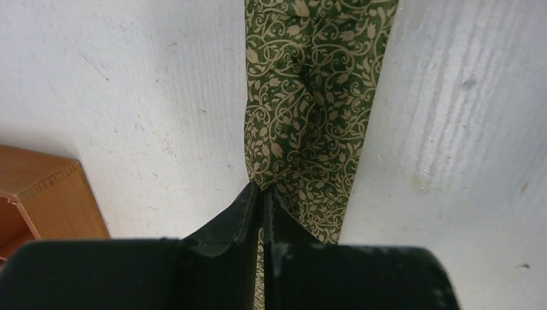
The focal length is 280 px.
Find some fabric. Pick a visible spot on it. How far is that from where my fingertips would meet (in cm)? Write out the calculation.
Where the fingertips would meet: pixel (262, 190), depth ~ 14.9 cm
Fabric: pixel (318, 40), depth ~ 11.9 cm
Forward = object depth - fingertip depth = 11.9 - 14.9 = -3.0 cm
Right of the fingertips ~ 2.5 cm
Down from the fingertips ~ -6.7 cm
Total distance = sqrt(forward**2 + right**2 + down**2) = sqrt((-3.0)**2 + 2.5**2 + (-6.7)**2) = 7.8 cm
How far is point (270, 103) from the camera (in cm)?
13.3
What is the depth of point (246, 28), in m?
0.13
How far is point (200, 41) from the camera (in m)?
0.14
